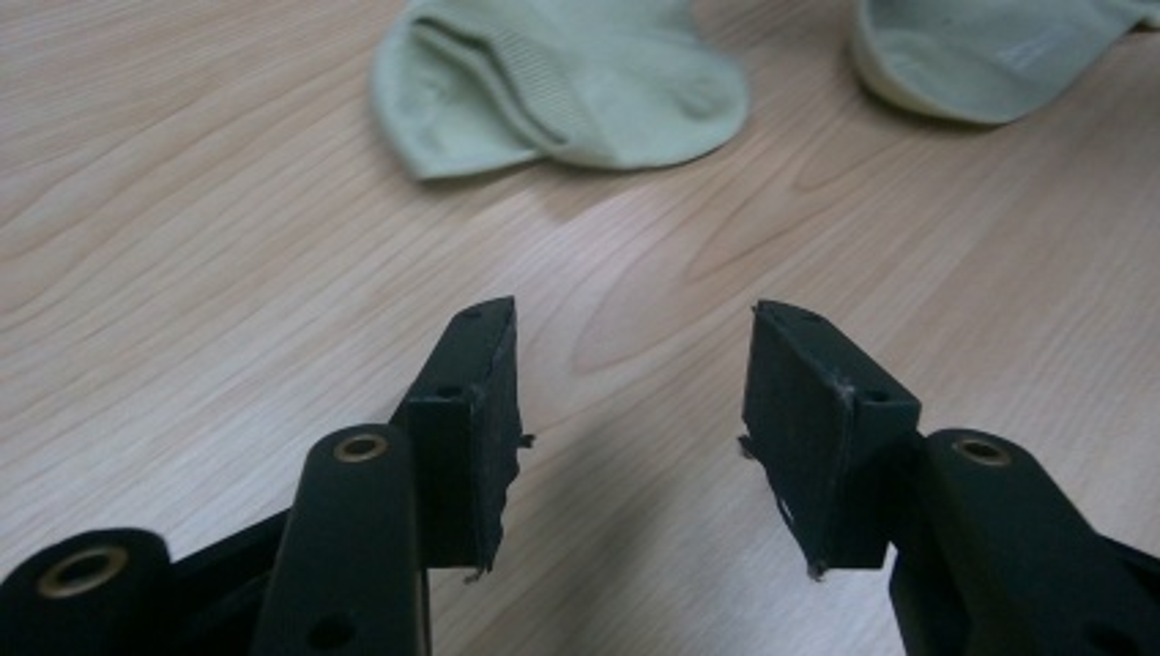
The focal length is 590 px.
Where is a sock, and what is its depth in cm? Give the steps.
Pixel: (586, 83)
Endpoints: (373, 88), (745, 88)
Apparent span = 745 - 373 = 372 px
Physical span ≈ 10.7 cm
Depth = focal length * physical span / apparent span = 590 * 10.7 / 372 = 17.0 cm
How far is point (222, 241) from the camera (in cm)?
14.4
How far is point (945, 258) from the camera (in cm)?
16.4
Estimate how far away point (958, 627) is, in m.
0.062
